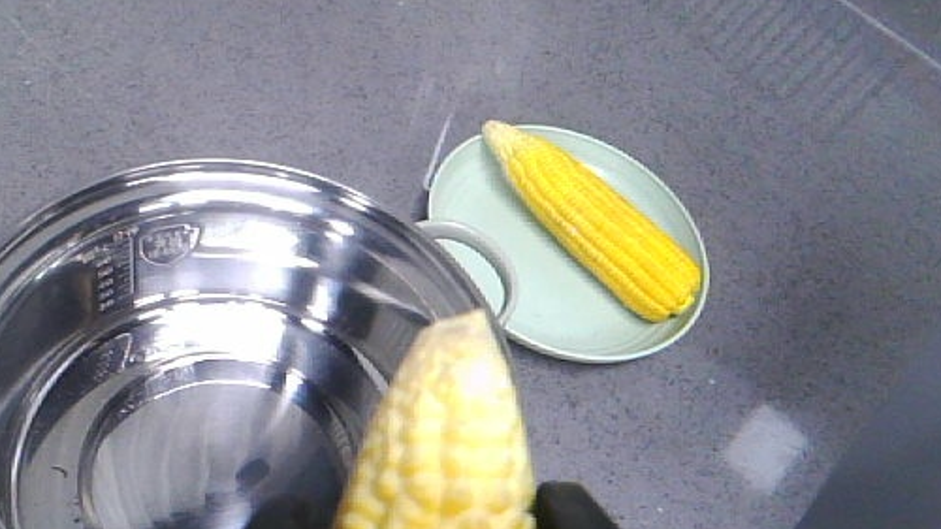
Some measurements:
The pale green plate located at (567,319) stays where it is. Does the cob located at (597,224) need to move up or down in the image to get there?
Down.
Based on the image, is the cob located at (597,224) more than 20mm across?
Yes.
